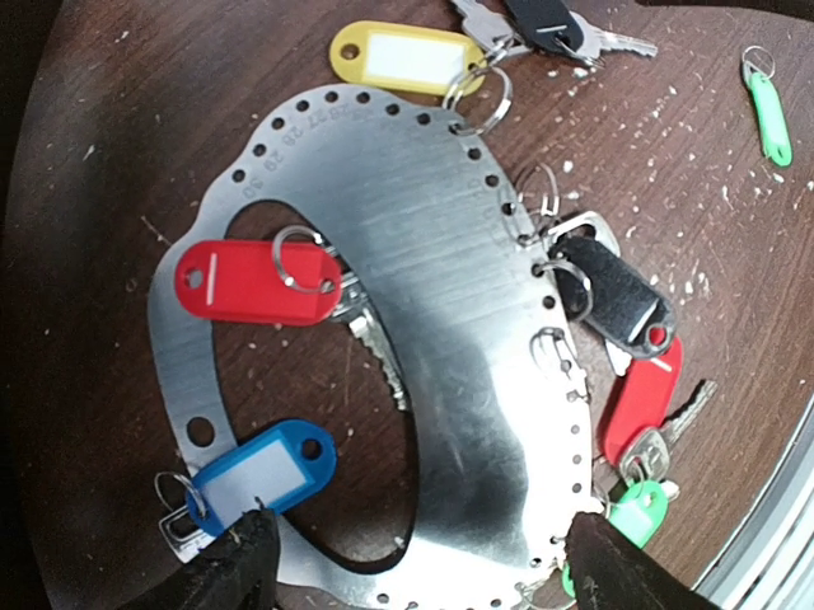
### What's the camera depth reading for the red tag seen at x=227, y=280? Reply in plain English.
Roughly 108 millimeters.

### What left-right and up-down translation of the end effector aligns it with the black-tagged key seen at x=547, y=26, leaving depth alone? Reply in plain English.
Correction is 43 millimeters right and 128 millimeters up.

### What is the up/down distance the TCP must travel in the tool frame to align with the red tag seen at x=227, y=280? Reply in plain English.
50 millimeters up in the tool frame.

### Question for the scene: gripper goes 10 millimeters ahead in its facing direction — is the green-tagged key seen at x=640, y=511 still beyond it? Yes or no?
yes

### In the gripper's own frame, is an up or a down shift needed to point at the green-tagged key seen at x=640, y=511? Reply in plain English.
Go down.

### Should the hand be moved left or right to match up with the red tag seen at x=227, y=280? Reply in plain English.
Left, no doubt.

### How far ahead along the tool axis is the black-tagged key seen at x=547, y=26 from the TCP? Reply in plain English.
92 millimeters.

